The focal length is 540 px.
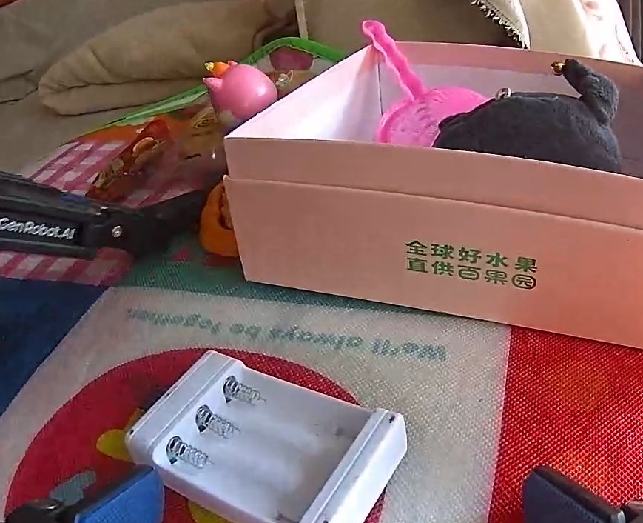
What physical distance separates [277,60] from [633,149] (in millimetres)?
334

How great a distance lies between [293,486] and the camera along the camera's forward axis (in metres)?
0.125

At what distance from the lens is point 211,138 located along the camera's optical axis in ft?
1.096

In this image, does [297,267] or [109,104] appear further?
[109,104]

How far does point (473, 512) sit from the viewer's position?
0.452 feet

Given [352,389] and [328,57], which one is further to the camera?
[328,57]

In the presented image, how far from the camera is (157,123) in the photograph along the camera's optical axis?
1.268 feet

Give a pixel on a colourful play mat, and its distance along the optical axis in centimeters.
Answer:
[615, 403], 16.1 centimeters

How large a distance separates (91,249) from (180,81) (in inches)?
24.73

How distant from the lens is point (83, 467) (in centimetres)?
16.8

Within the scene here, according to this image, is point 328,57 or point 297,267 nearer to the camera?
point 297,267

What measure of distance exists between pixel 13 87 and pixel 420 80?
140.5 cm

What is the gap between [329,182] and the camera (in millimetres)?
198

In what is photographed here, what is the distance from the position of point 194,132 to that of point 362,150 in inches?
7.45

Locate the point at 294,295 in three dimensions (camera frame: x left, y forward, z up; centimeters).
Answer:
(1.1, 23.6, -1.4)

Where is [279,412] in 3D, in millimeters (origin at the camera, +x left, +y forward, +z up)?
(11, 143, -40)

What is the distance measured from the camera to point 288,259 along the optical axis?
224mm

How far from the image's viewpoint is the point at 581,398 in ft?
0.546
